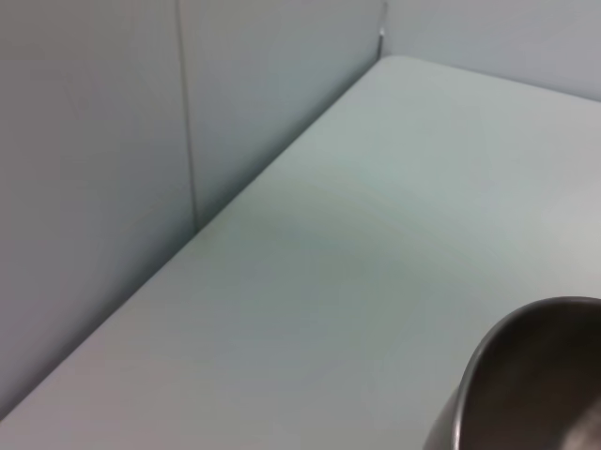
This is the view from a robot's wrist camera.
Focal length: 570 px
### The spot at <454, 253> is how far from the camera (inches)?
I'd say 18.2 in.

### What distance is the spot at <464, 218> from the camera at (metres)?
It's about 0.495 m away.

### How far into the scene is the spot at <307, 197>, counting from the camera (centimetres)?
Its depth is about 51.0 cm.

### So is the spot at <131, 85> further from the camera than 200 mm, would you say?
yes

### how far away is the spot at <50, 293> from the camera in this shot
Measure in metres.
The camera is 0.360 m from the spot at <50, 293>.

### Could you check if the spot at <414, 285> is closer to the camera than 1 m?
yes

